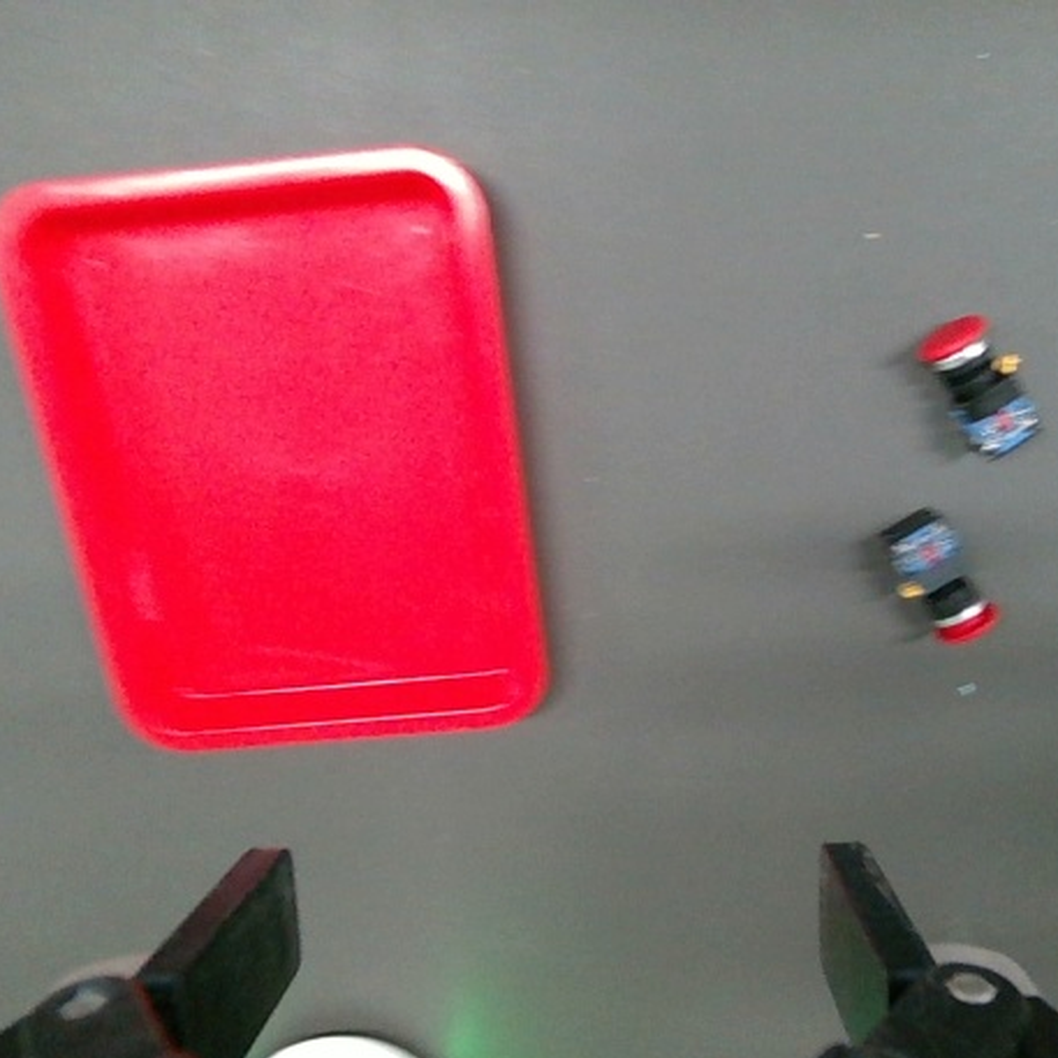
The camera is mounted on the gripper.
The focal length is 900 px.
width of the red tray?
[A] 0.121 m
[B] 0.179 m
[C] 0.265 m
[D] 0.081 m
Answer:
C
